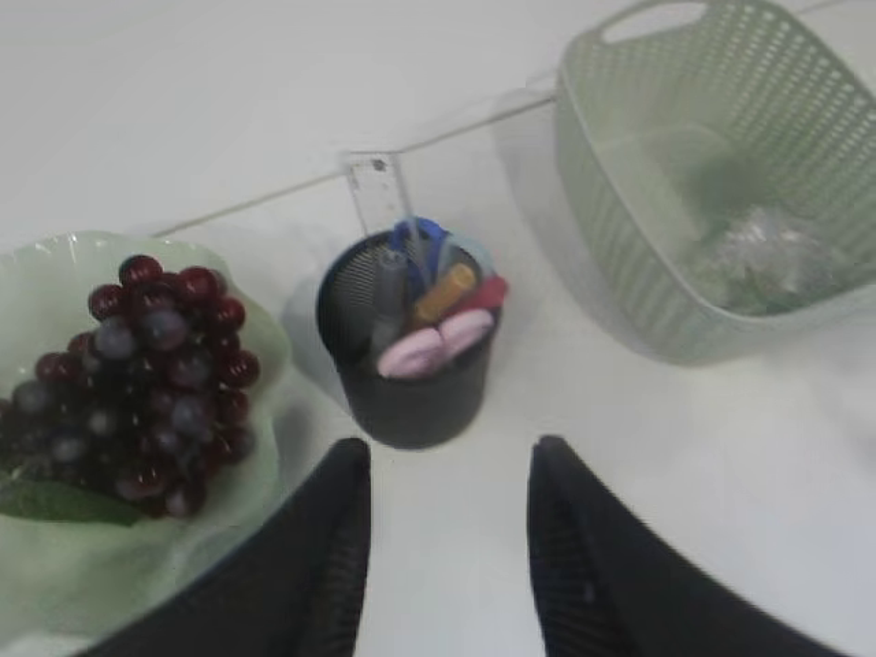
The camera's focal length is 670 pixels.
(1) How far is the scissors at (435, 344) in front of your fingers, counting only the direction they point in centimetres?
Solution: 14.4
(2) How far is the ruler at (377, 192) in front of your fingers, counting only the direction they point in centimetres?
Solution: 35.2
(3) How far is the colored glue at (445, 290) in front of your fingers, counting only the direction they point in centimetres?
Solution: 16.7
(4) How far is the plastic sheet at (760, 252) in front of your fingers, counting only the direction they point in centimetres?
Solution: 27.4
(5) Estimate the left/right move needed to align the gripper with the plastic sheet at (760, 252). Use centimetres. Use signs: + is right.
Solution: +18.0
(6) left shift needed to align gripper with the ruler at (377, 192)? True or false?
Solution: true
(7) State the lateral offset of the scissors at (435, 344) with respect to the gripper tips. Use centimetres. Use signs: + is right.
Solution: -0.4
